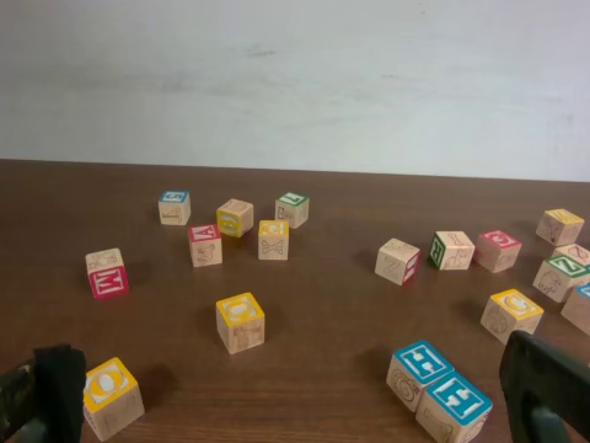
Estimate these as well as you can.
The gripper tips — how far from the yellow block at column 110, row 379, in millimeters?
202 mm
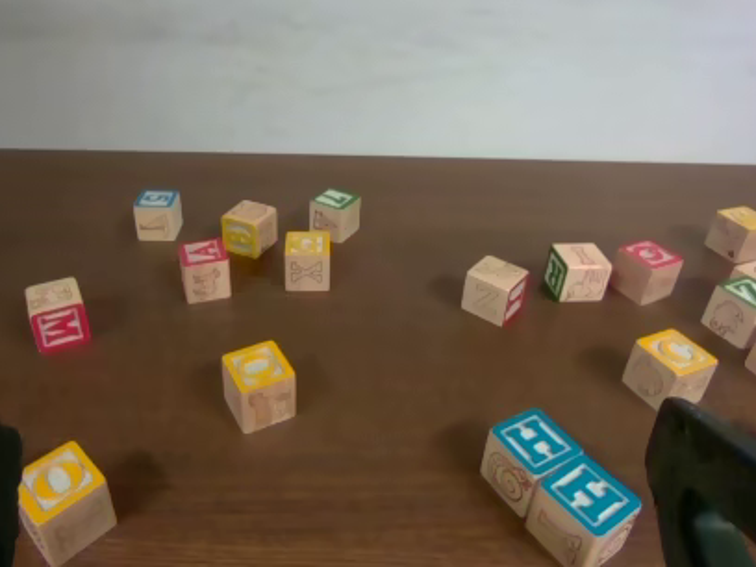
The gripper tips — how far from the yellow block at column 62, row 477, in millimeters?
202 mm
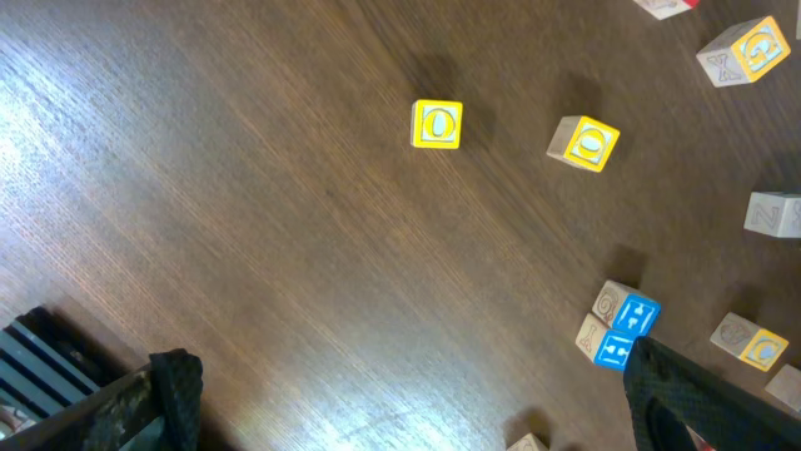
The gripper tips — how far from the yellow block at column 434, row 113, in millimeters?
203 mm
